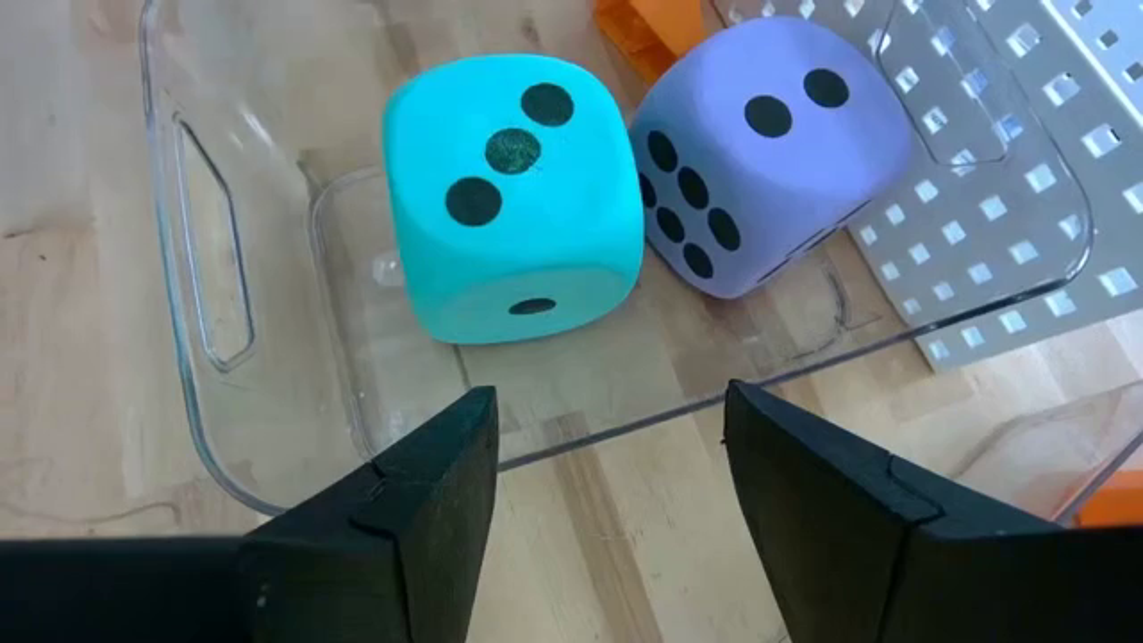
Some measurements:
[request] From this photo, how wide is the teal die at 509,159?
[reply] 0.077m
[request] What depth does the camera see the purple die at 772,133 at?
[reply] 0.198m
